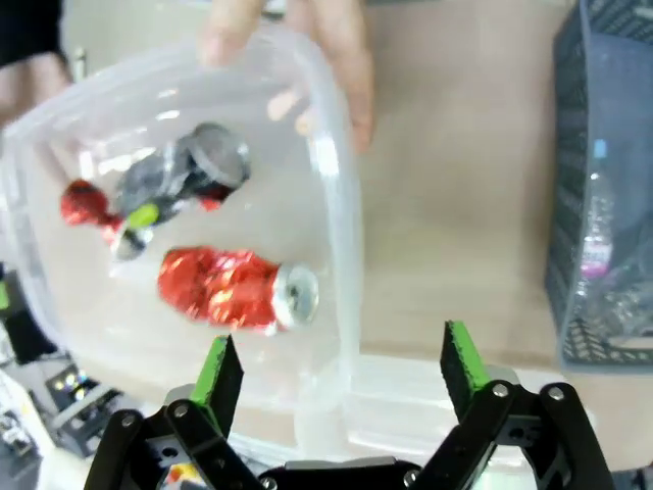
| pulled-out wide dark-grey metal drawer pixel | Not visible. |
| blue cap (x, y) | [601, 153] |
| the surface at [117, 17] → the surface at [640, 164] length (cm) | 69.6 |
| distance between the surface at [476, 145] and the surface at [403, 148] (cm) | 7.3 |
